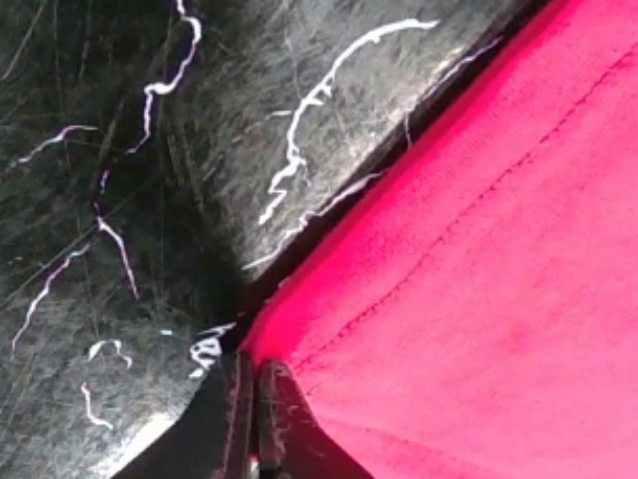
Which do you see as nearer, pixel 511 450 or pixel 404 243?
pixel 404 243

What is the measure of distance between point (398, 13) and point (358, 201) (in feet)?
0.103

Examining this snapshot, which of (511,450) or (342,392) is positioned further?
(511,450)

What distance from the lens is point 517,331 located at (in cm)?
16.0

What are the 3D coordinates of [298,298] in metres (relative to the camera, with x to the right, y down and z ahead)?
(-0.004, 0.010, 0.140)

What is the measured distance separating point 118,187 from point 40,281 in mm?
21

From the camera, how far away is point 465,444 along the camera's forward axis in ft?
0.581

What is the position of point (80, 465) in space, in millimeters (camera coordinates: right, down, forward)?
(-46, 44, 154)

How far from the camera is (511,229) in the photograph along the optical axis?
14.4 cm

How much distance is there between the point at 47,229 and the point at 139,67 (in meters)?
0.030

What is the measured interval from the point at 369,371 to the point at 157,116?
0.067 m

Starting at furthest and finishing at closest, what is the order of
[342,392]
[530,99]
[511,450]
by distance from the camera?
1. [511,450]
2. [342,392]
3. [530,99]

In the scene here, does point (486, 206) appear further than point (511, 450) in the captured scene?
No

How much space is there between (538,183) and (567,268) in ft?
0.074

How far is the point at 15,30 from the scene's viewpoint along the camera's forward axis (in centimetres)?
10.4

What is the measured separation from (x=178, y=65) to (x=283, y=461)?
5.5cm

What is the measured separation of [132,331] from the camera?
0.138 m

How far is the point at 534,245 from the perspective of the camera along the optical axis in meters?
0.148

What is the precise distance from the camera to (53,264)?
0.412 ft

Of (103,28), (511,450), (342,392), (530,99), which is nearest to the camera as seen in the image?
(103,28)

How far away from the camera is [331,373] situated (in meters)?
0.153

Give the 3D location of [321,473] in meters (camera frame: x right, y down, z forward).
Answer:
(0.000, 0.026, 0.091)

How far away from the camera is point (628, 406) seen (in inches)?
7.26
